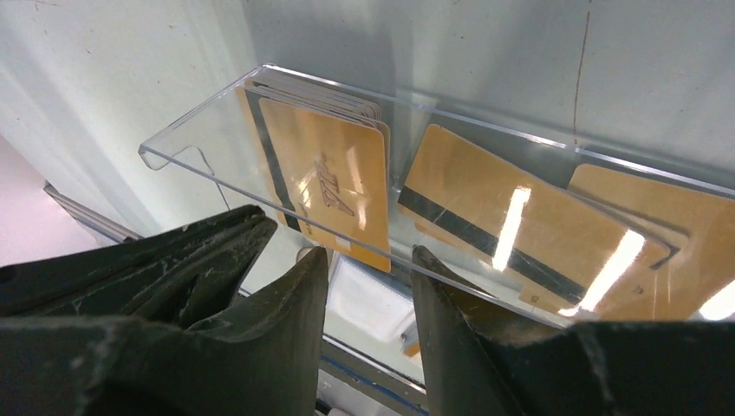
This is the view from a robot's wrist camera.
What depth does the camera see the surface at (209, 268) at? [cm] 12.9
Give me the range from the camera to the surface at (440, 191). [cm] 15.1
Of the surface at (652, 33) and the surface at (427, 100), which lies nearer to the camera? surface at (652, 33)
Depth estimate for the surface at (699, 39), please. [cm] 8.3
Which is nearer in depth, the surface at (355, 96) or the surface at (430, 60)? surface at (430, 60)
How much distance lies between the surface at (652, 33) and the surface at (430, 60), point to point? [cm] 5.7
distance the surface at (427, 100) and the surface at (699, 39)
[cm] 7.1
